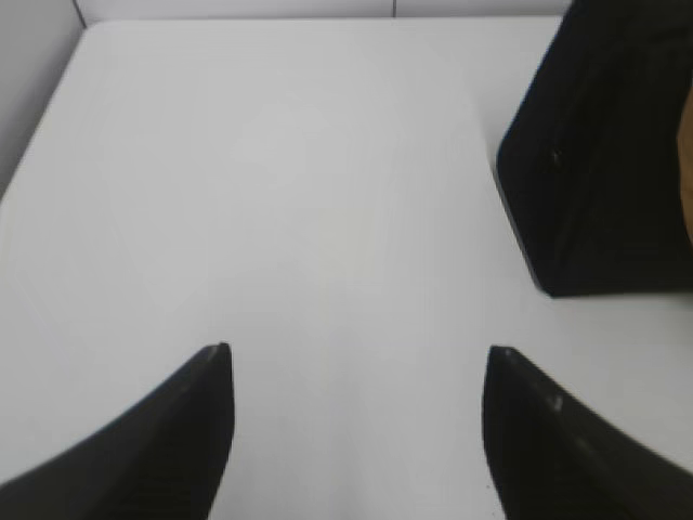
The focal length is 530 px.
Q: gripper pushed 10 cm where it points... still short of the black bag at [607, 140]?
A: yep
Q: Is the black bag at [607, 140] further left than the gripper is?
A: nope
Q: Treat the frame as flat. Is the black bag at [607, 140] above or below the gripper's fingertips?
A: above
